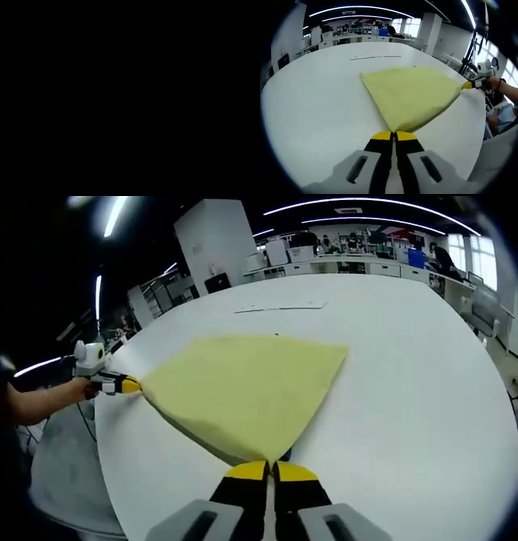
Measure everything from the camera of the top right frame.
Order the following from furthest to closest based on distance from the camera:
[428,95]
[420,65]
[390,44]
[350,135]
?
1. [390,44]
2. [420,65]
3. [428,95]
4. [350,135]

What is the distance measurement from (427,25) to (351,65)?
463.8 cm

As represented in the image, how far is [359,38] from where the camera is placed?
193.9cm

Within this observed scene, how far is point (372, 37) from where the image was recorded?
1845 millimetres

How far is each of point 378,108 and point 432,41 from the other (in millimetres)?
4688

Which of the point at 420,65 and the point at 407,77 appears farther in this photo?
the point at 420,65

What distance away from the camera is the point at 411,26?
4.402 metres

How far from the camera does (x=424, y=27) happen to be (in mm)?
3100

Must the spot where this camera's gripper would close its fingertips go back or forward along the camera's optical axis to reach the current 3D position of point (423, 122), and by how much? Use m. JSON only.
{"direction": "forward", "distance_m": 0.031}

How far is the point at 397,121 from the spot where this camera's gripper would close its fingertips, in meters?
0.017

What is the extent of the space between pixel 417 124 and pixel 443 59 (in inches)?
124.06

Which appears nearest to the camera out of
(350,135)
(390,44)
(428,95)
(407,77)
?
(350,135)

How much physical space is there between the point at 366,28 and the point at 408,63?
6129mm

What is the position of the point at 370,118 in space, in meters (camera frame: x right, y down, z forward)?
(-0.041, 0.044, 0.153)

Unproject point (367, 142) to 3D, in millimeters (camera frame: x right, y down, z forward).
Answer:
(-41, 76, 119)

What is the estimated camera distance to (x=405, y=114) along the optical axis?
0.148m

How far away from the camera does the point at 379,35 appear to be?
2.087 meters

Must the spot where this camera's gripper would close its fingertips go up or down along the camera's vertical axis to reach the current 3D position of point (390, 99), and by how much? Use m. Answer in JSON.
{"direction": "up", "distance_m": 0.041}

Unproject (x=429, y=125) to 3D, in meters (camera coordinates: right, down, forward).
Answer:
(0.076, 0.062, 0.156)

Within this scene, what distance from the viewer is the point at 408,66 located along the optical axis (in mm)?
375

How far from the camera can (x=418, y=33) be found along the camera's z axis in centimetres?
402.0

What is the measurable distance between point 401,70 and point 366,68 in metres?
0.130

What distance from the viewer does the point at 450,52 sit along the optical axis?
340.7cm

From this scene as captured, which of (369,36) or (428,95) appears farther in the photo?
(369,36)

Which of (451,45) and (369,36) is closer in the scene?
(369,36)

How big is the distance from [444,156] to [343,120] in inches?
8.04

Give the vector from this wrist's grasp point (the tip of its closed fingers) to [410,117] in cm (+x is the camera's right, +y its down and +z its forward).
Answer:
(3.4, -1.1, 2.1)
